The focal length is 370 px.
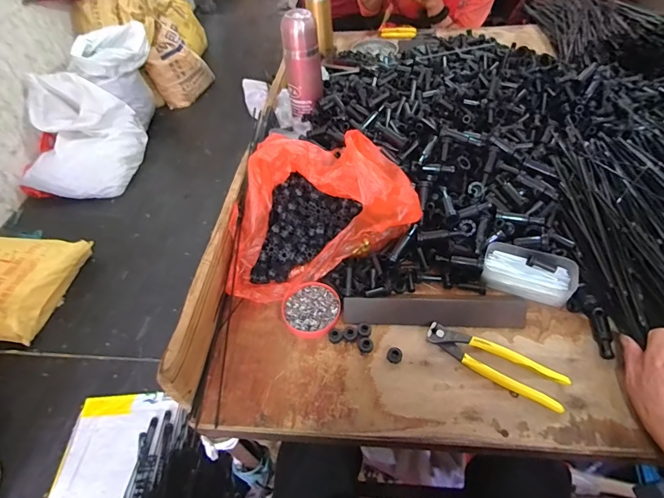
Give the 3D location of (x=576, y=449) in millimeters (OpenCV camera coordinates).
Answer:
(265, 217, 403)

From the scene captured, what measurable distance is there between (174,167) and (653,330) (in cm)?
229.0

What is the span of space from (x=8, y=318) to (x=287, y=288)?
4.839 feet

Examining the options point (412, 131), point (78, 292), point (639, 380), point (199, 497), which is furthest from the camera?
point (78, 292)

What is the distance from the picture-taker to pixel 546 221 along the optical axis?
1.832 feet

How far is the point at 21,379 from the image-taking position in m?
1.353

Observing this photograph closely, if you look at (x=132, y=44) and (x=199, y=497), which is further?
(x=132, y=44)

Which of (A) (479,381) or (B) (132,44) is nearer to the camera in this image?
(A) (479,381)

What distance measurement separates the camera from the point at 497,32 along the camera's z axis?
116.1 cm

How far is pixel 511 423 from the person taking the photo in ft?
1.384

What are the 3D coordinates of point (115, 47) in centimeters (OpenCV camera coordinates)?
(-125.2, -116.9, 215.6)

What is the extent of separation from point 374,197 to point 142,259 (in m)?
1.526

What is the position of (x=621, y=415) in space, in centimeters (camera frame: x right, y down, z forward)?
(32.7, 18.8, 42.0)

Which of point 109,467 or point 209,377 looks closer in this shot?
point 209,377

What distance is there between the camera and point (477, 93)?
660 mm

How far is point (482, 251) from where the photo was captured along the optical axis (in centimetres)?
54.7

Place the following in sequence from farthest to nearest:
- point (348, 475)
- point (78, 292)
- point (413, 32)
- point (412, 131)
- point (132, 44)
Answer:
point (132, 44)
point (78, 292)
point (413, 32)
point (412, 131)
point (348, 475)

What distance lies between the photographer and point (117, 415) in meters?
1.234

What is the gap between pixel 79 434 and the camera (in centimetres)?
119.4

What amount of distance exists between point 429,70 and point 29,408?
162.1cm

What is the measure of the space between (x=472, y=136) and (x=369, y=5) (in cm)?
96.9

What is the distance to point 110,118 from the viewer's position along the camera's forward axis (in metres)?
2.149

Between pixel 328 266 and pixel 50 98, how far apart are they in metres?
2.473
